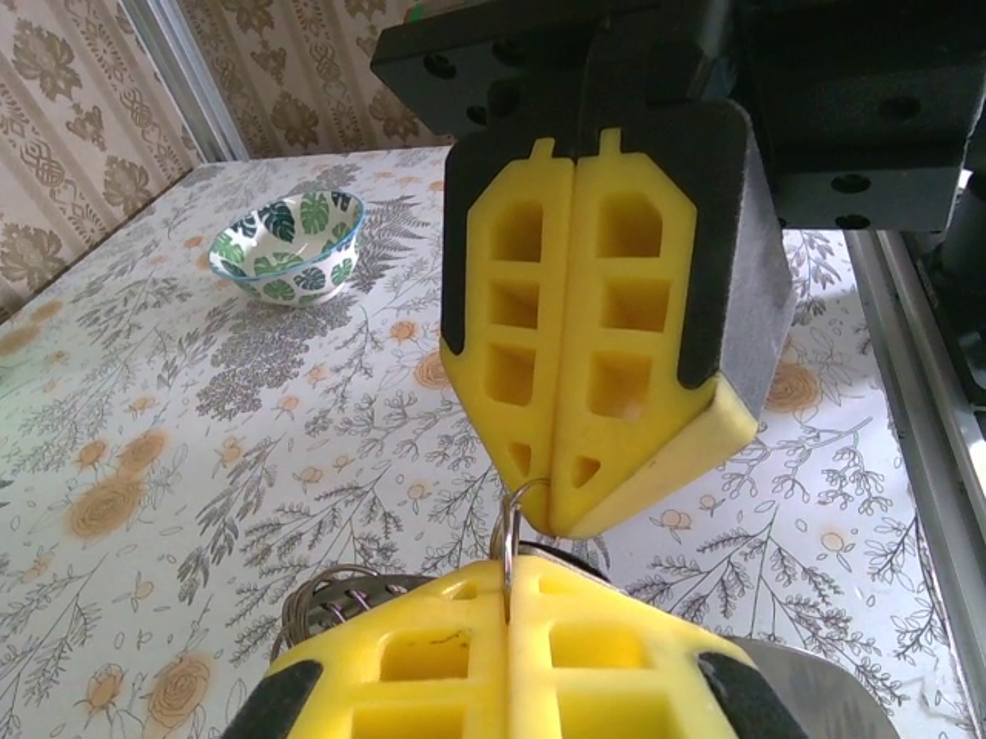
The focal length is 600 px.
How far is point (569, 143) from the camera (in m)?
0.10
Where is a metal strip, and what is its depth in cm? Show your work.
Pixel: (162, 39)
Edges: (167, 88), (207, 68)
Size in pixels = √((207 - 167)² + (88 - 68)²) = 45 px
Actual size ≈ 5.4 cm
Distance = focal length × actual size / size in pixels = 600 × 5.4 / 45 = 72.0 cm
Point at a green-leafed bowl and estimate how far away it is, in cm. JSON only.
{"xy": [316, 234], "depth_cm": 51.0}
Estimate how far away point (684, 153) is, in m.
0.08
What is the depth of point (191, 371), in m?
0.44
